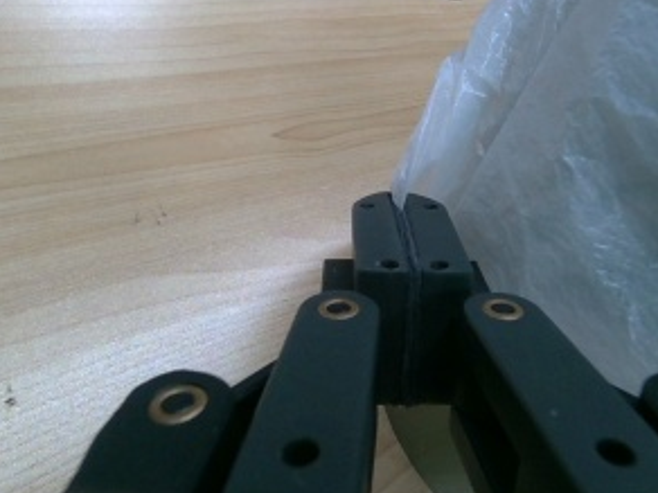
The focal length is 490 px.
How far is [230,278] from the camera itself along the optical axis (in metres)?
0.211

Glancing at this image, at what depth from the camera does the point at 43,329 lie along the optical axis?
0.177 meters

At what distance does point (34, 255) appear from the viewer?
188 mm

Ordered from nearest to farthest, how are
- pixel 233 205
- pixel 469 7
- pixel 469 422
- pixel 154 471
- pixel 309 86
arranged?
pixel 154 471, pixel 469 422, pixel 233 205, pixel 309 86, pixel 469 7

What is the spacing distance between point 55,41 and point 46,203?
89 mm

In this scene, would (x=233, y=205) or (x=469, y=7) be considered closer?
(x=233, y=205)

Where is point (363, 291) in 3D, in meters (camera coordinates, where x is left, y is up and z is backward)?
(-0.006, -0.008, -0.087)

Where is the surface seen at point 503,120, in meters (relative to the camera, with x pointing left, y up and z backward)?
(-0.052, 0.038, -0.142)

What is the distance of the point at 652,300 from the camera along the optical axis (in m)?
0.127

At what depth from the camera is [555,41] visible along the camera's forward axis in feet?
0.461

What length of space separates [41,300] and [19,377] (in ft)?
0.090

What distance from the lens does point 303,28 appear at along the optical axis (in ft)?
1.009

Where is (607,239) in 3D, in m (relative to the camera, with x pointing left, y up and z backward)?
(-0.076, 0.002, -0.128)

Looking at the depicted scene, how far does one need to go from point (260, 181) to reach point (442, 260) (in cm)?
16.4

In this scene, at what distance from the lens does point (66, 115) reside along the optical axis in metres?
0.220

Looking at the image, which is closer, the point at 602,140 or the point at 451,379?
the point at 451,379

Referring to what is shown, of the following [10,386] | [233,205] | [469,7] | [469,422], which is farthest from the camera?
[469,7]

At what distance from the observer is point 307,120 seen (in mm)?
271

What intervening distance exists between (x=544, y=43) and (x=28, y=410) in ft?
0.653

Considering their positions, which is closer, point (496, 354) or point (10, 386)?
point (496, 354)

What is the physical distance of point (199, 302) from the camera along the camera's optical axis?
0.661ft

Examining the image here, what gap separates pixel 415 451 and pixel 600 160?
0.443 ft

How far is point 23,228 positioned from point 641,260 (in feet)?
0.691
